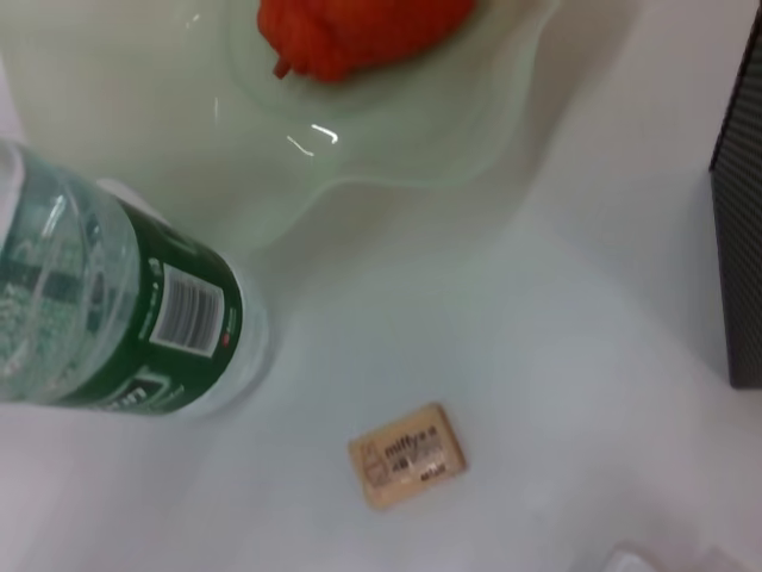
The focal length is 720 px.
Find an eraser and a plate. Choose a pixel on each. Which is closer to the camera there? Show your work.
Eraser: at (407, 453), depth ≈ 22.1 cm
Plate: at (393, 143), depth ≈ 25.6 cm
Comparison: 22.1 < 25.6
Answer: eraser
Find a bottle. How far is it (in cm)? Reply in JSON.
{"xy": [113, 323], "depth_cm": 17.2}
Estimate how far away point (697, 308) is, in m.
0.218
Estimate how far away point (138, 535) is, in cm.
24.9
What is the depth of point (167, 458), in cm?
25.3
